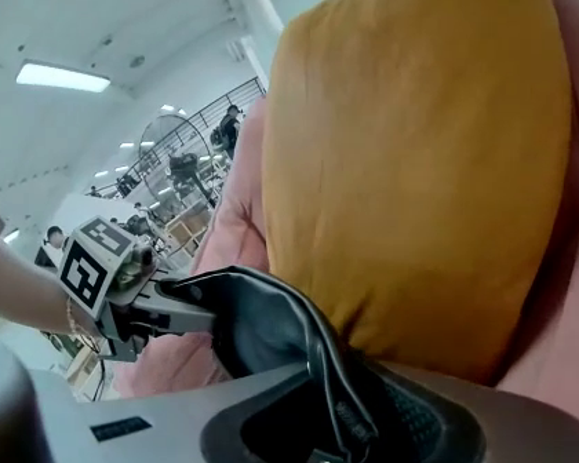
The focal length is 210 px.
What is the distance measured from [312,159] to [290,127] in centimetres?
5.7

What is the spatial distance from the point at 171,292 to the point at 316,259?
0.631 ft

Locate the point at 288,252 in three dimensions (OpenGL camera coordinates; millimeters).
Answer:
(-1, -27, -271)

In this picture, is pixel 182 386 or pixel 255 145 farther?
pixel 255 145

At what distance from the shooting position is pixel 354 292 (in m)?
0.183

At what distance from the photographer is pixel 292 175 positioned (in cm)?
24.0

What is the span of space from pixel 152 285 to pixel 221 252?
0.600 feet

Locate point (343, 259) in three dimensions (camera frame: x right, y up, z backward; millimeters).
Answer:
(50, -26, -189)

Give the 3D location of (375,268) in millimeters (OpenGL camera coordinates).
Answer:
(70, -30, -158)

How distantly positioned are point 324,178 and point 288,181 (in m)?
0.062

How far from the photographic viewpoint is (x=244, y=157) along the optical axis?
451 mm

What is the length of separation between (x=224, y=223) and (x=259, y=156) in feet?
0.509

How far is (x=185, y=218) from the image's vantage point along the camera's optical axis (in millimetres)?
3270

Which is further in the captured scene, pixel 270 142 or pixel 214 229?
pixel 214 229

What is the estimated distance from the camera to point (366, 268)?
0.167 meters

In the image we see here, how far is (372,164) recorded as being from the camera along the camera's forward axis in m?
0.148

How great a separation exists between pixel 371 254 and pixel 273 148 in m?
0.191

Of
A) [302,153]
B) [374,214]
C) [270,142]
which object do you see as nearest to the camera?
[374,214]

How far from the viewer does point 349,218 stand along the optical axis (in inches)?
6.94

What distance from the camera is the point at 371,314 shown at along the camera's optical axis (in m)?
0.170

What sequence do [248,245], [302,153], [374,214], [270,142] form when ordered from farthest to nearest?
[248,245], [270,142], [302,153], [374,214]

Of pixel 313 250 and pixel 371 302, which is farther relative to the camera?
pixel 313 250

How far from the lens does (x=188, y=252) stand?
3268mm
